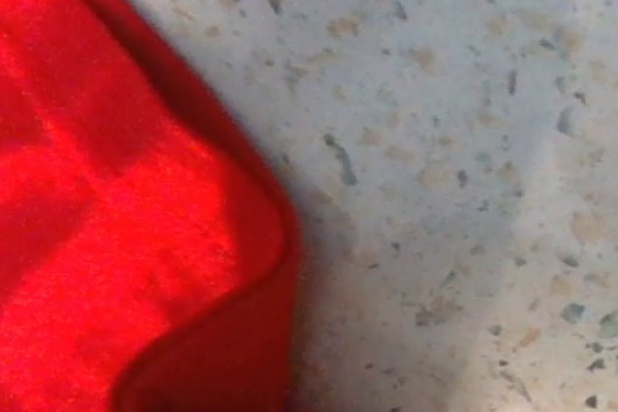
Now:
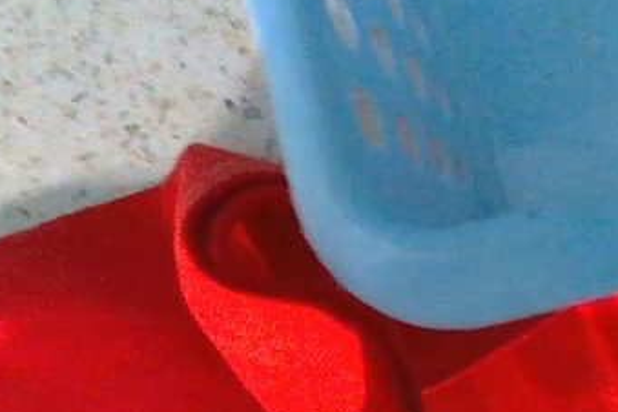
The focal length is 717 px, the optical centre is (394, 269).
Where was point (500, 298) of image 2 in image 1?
moved
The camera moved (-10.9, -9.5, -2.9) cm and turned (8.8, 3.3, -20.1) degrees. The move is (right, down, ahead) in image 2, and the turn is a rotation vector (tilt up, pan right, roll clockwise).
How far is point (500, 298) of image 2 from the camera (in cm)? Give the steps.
Match in image 1: it moved, so can't triangulate
Depth by eye ~ 7.4 cm
